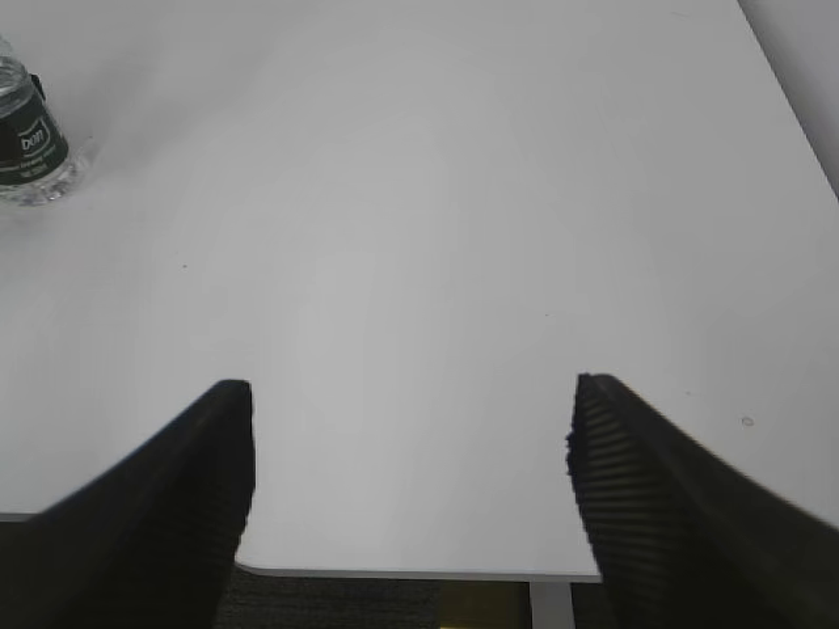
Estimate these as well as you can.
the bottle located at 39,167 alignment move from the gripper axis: Left by 25.1 centimetres and down by 3.3 centimetres
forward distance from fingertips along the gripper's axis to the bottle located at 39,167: 34.6 centimetres
